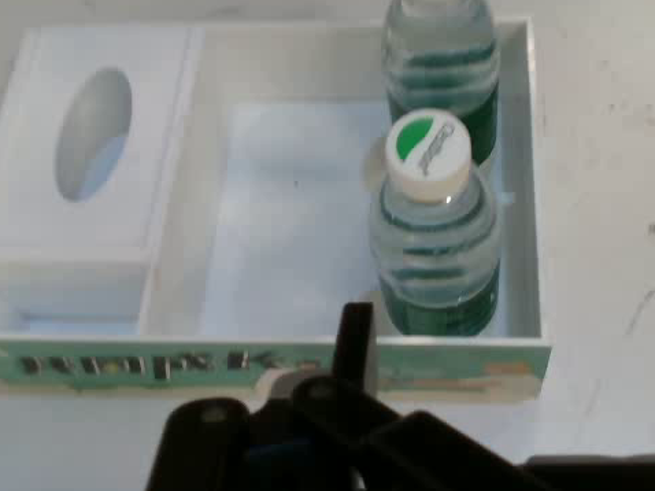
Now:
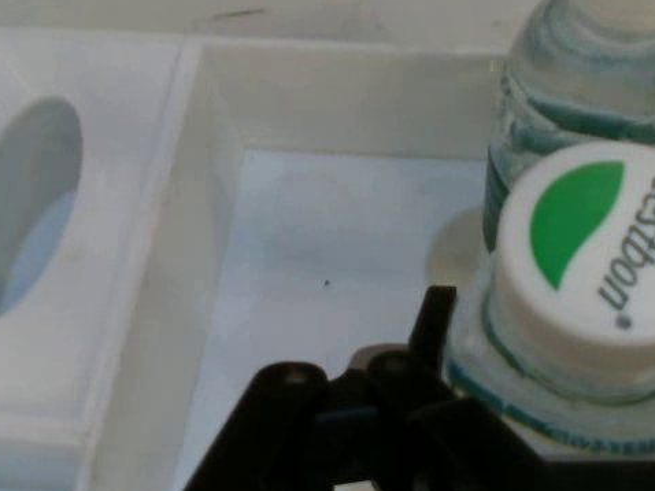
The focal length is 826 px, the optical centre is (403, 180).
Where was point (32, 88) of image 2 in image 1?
[95, 62]
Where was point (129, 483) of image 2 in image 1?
[176, 296]
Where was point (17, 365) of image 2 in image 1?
[105, 224]
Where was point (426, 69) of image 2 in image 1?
[351, 37]
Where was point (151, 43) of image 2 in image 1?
[171, 29]
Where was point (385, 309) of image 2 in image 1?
[335, 199]
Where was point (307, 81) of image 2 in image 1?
[274, 49]
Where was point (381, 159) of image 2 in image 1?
[330, 104]
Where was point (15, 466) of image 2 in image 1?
[104, 292]
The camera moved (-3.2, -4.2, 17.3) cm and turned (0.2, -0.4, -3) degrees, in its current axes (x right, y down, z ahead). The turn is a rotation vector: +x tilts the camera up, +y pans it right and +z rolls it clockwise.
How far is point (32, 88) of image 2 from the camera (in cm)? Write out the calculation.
Same point in image 1: (95, 62)
Lens distortion: small
With the camera's turn undone = (95, 62) rotated by (-0.2, 0.4, 3) degrees = (108, 49)
Disparity in x = 108 - 32 = 76 px
Pixels from centre = 108 - 403 = -295 px
Depth = (focal length * move right - pixels from centre * move ahead) / disparity = (826 * (-3.2) - (-295) * 17.3) / 76 = (-2643.2 - (-5103.5)) / 76 = 2460.3 / 76 = 32.4 cm
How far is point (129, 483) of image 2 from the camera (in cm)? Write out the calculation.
Same point in image 1: (176, 296)
Lens distortion: small
With the camera's turn undone = (176, 296) rotated by (-0.2, 0.4, 3) degrees = (176, 287)
Disparity in y = 287 - 483 = -196 px
Pixels from centre = 287 - 180 = 107 px
Depth = (focal length * move down - pixels from centre * move ahead) / disparity = (826 * (-4.2) - 107 * 17.3) / (-196) = (-3469.2 - 1851.1) / (-196) = -5320.3 / (-196) = 27.1 cm
